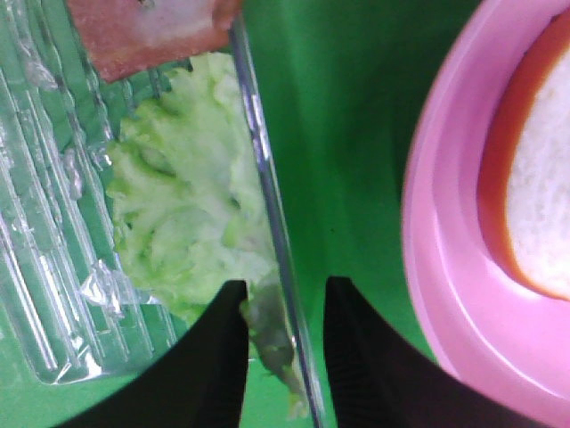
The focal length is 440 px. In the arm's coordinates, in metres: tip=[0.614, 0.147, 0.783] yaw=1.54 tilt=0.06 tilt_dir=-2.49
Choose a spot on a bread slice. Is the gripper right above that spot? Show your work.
Bread slice: at (523, 186)
Spot straight below the gripper: (285, 238)
Error right in the image ≈ 0.072 m
Error up in the image ≈ 0.029 m
Image right, in the arm's axes = (cos(yaw), sin(yaw)) = (cos(1.54), sin(1.54)) = (0.031, 1.000)
Image up, in the arm's axes = (-sin(yaw), cos(yaw)) = (-1.000, 0.031)
Move = error right · image right + error up · image up = 0.072 · (0.031, 1.000) + 0.029 · (-1.000, 0.031) = (-0.027, 0.073) m
Target = tip + move = (0.614, 0.147) + (-0.027, 0.073) = (0.587, 0.220) m
Distance to move = √((-0.027)² + 0.073²) = 0.078 m
Lined up (within 0.02 m)? 0.078 ≥ 0.02, so no
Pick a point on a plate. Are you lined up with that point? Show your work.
Plate: at (495, 333)
Spot straight below the gripper: (285, 238)
Error right in the image ≈ 0.077 m
Error up in the image ≈ -0.029 m
Image right, in the arm's axes = (cos(yaw), sin(yaw)) = (cos(1.54), sin(1.54)) = (0.031, 1.000)
Image up, in the arm's axes = (-sin(yaw), cos(yaw)) = (-1.000, 0.031)
Move = error right · image right + error up · image up = 0.077 · (0.031, 1.000) + (-0.029) · (-1.000, 0.031) = (0.031, 0.076) m
Target = tip + move = (0.614, 0.147) + (0.031, 0.076) = (0.645, 0.223) m
Distance to move = √(0.031² + 0.076²) = 0.082 m
Lined up (within 0.02 m)? 0.082 ≥ 0.02, so no
